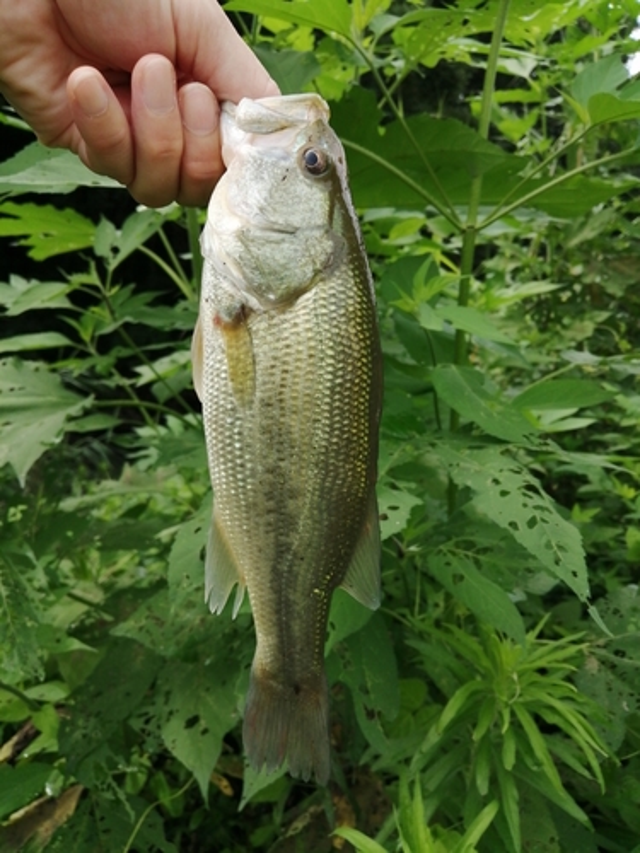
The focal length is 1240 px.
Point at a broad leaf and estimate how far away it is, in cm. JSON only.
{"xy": [521, 510], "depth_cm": 72.2}
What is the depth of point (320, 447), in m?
0.663
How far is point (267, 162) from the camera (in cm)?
68.8
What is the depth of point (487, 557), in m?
0.810
